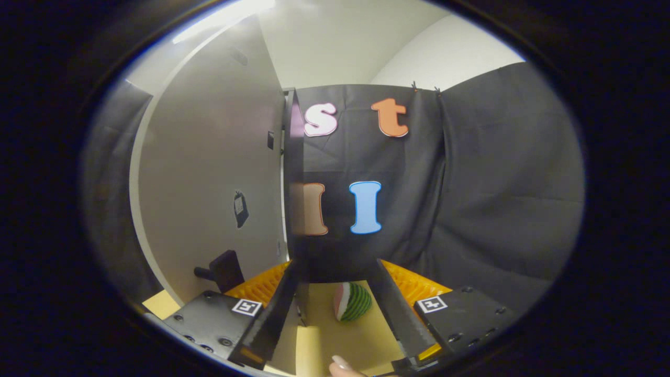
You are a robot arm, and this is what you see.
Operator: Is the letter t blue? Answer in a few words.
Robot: No, it's orange.
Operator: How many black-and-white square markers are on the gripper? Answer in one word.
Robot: Two
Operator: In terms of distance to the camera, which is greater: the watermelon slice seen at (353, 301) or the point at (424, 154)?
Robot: the point at (424, 154)
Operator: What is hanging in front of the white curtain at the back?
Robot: The curtain is black, with letters on it.
